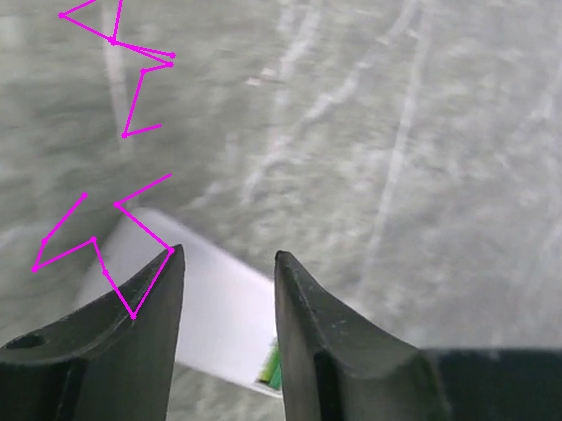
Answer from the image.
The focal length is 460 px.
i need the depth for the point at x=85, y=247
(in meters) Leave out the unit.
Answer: 0.185
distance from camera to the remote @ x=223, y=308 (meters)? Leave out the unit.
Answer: 0.223
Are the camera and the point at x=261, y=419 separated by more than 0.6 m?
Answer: no
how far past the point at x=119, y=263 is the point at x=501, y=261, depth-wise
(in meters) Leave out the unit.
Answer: 0.239
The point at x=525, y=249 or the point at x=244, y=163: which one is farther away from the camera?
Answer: point at x=525, y=249
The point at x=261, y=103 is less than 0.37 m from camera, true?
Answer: yes
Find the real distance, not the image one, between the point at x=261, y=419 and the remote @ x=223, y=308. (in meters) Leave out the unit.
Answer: 0.088
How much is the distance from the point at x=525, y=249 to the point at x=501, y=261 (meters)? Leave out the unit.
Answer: 0.051
